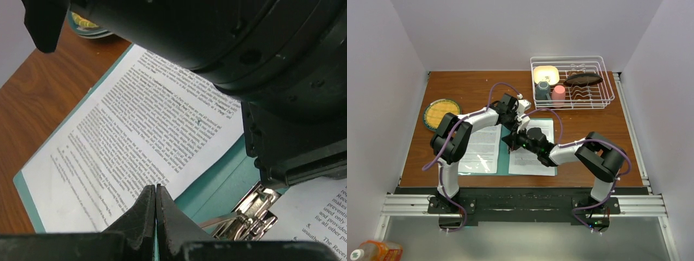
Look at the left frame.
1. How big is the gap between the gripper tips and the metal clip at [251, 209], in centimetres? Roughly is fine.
9 cm
